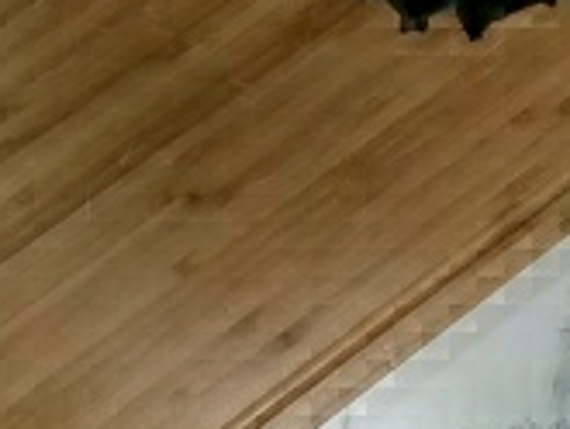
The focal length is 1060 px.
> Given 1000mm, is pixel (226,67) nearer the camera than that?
yep
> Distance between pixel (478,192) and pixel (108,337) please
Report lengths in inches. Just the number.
6.7
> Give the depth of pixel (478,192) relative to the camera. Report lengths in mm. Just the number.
462
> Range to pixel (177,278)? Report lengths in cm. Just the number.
45.2
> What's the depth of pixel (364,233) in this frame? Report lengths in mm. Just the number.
457
